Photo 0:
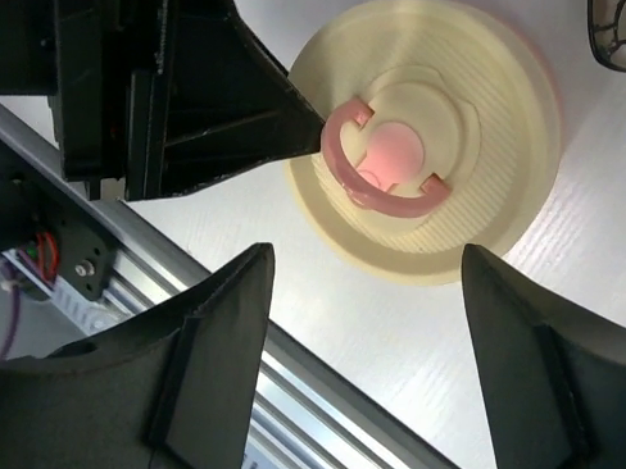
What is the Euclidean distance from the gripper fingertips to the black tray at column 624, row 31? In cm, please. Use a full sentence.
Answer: Measured from the fingertips, the black tray at column 624, row 31 is 13.3 cm away.
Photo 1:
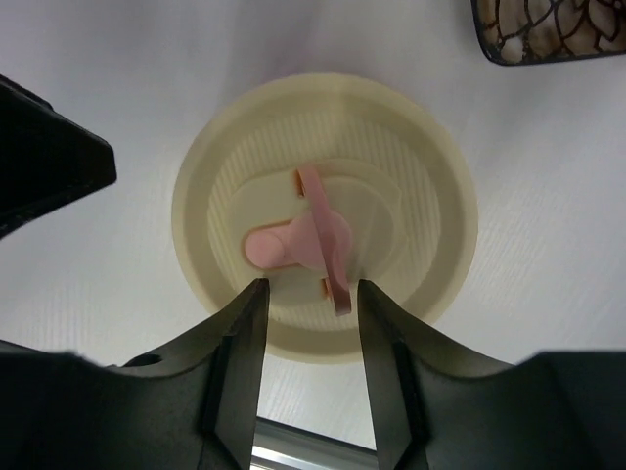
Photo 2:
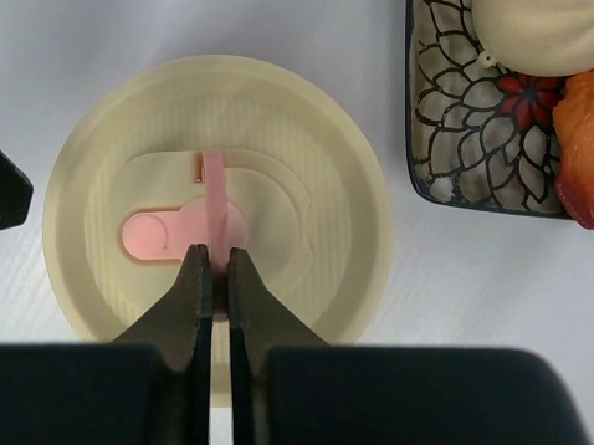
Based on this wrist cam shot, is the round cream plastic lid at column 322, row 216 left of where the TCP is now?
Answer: no
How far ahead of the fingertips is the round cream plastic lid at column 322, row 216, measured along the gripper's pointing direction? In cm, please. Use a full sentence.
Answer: Depth-wise, along the approach, the round cream plastic lid at column 322, row 216 lies in front of the fingers by 1.6 cm.
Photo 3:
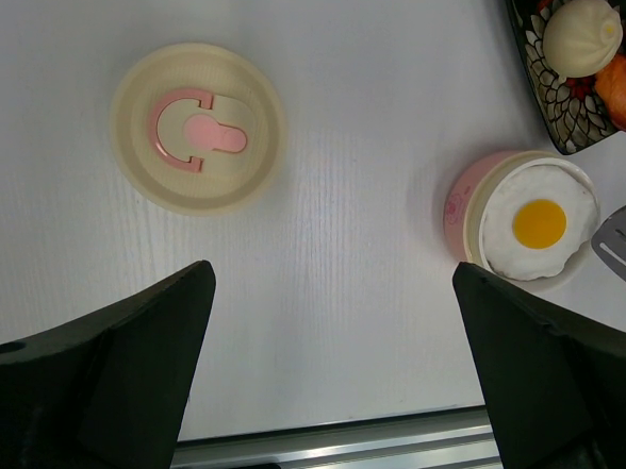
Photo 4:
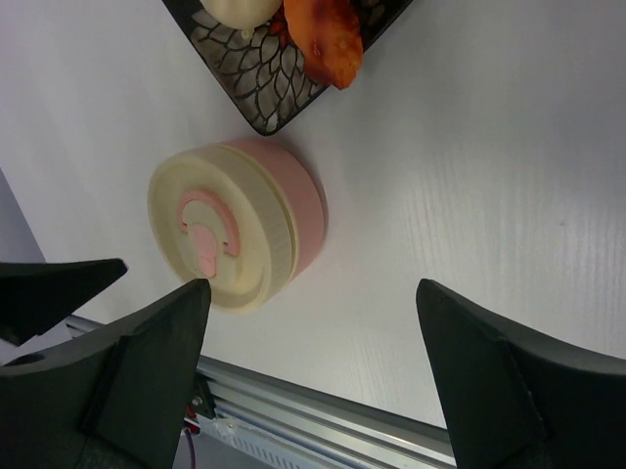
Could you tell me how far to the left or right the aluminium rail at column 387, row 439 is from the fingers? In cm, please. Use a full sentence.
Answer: The sideways correction needed to align the end effector with the aluminium rail at column 387, row 439 is 6.5 cm to the right.
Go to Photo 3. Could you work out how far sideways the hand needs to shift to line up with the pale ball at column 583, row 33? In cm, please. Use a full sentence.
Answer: Measured sideways from the fingers, the position of the pale ball at column 583, row 33 is 18.1 cm to the right.
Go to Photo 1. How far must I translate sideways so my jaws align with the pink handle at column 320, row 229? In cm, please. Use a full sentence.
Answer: Measured sideways from the fingers, the position of the pink handle at column 320, row 229 is 0.3 cm to the right.
